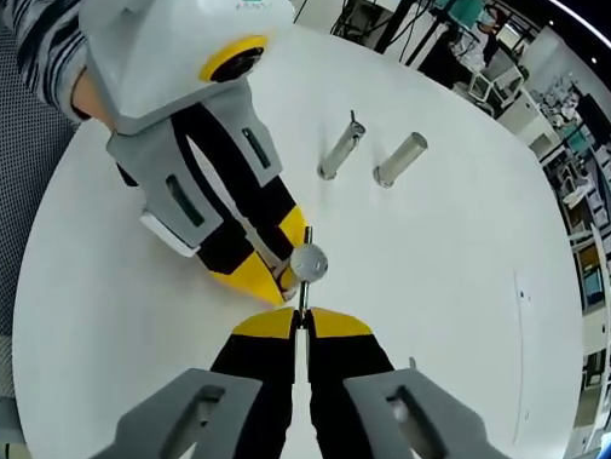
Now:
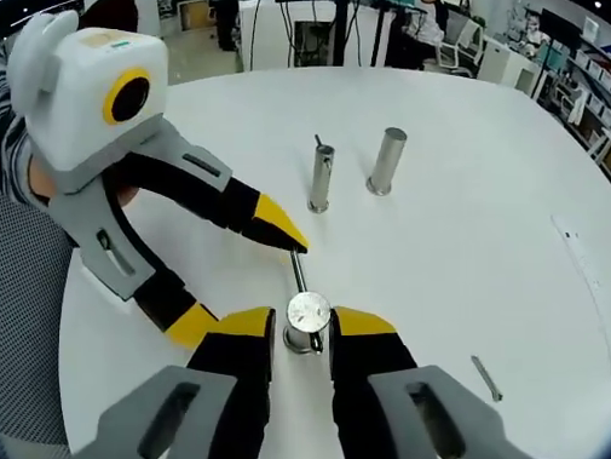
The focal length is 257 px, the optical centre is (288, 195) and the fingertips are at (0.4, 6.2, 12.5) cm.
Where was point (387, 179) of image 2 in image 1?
[393, 175]
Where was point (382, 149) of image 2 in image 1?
[401, 148]
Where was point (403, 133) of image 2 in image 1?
[425, 142]
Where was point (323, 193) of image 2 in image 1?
[337, 163]
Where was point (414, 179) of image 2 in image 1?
[416, 186]
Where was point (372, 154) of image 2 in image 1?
[387, 147]
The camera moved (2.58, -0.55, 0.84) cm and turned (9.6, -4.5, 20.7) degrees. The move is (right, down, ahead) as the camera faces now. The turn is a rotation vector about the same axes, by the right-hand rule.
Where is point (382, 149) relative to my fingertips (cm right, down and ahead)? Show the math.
Match in image 1: (401, 148)
Lens distortion: too large to triangulate
Depth ~ 20.6 cm
Right of the camera ~ 8.0 cm
Down from the camera ~ -3.9 cm
Offset = (right, down, depth) - fingertips = (8.0, -3.9, 20.6) - (0.4, 6.2, 12.5) = (7.6, -10.1, 8.1) cm
Between the fingers? no
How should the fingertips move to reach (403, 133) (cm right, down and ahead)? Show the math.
Match in image 1: (425, 142)
Lens distortion: too large to triangulate
Depth ~ 19.4 cm
Right of the camera ~ 9.6 cm
Down from the camera ~ -5.1 cm
Offset = (right, down, depth) - fingertips = (9.6, -5.1, 19.4) - (0.4, 6.2, 12.5) = (9.2, -11.3, 6.9) cm
Between the fingers? no
